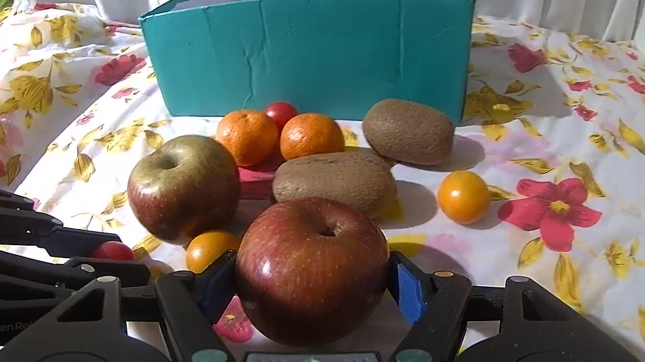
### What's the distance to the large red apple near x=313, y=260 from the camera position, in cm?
11cm.

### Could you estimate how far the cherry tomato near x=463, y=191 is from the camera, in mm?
184mm.

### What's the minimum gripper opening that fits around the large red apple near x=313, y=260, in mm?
55mm.

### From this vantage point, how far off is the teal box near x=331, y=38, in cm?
24cm.

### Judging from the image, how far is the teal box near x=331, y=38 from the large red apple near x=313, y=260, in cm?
18cm.

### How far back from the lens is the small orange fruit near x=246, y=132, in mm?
237mm.

